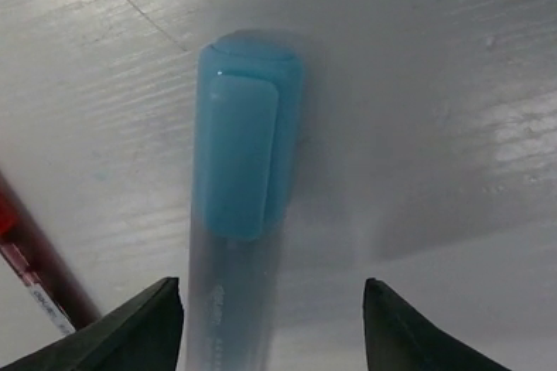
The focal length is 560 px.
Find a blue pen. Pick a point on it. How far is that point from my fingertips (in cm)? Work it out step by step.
Where the fingertips would meet: at (270, 294), depth ~ 14.9 cm
Blue pen: at (249, 78), depth ~ 12.3 cm
Ahead = object depth - fingertip depth = 12.3 - 14.9 = -2.6 cm
Right of the fingertips ~ -0.4 cm
Down from the fingertips ~ -5.1 cm
Distance = sqrt(ahead**2 + right**2 + down**2) = sqrt((-2.6)**2 + (-0.4)**2 + (-5.1)**2) = 5.7 cm
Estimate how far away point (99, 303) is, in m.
0.171
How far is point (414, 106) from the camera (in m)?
0.133
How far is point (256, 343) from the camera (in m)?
0.174
